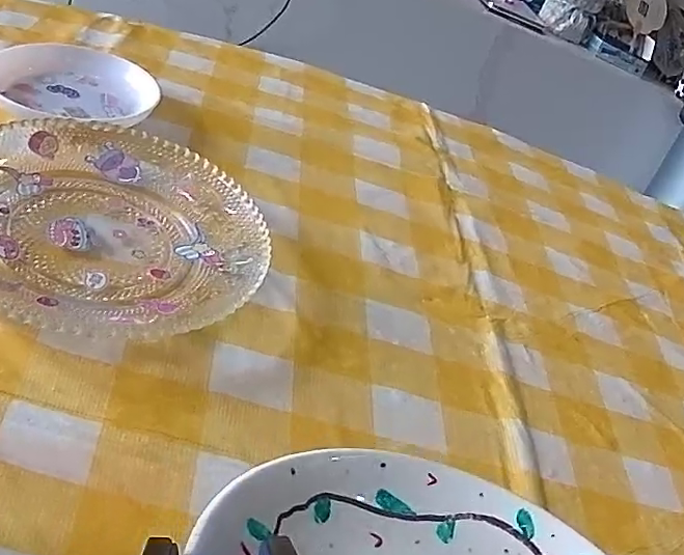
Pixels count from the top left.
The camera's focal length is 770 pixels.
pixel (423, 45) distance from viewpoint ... 155.3 cm
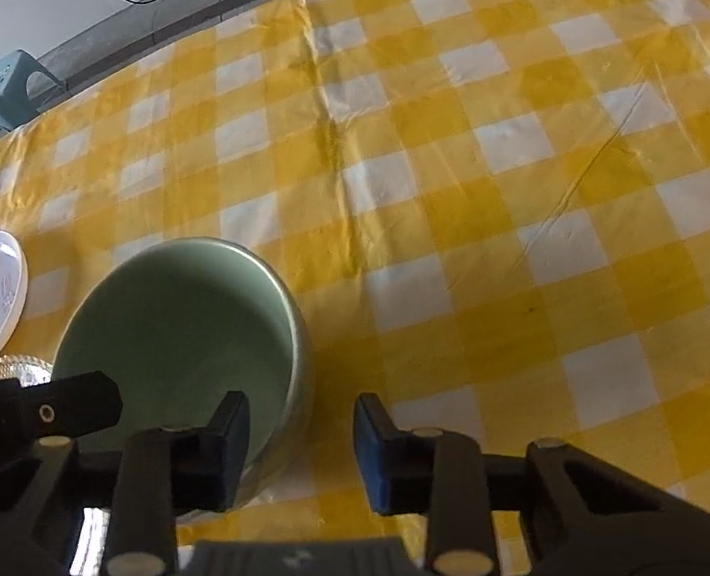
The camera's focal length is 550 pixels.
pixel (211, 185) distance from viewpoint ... 27.0 cm
